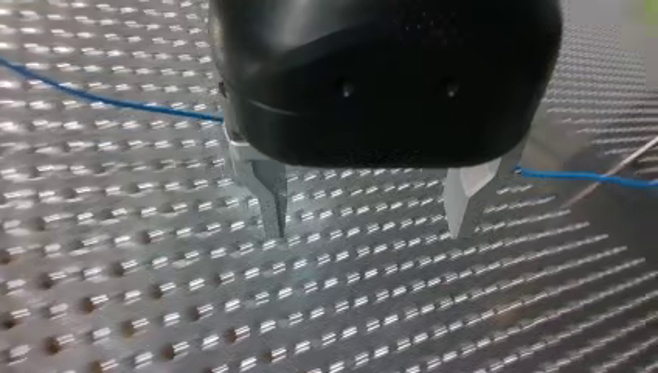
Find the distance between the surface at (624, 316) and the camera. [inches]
It's 14.0 in away.
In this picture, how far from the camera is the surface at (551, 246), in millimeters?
The depth is 365 mm.
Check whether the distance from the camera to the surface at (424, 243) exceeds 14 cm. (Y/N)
Y.
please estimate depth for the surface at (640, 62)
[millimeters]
Maybe 708 mm.
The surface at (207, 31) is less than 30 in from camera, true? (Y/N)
Y.
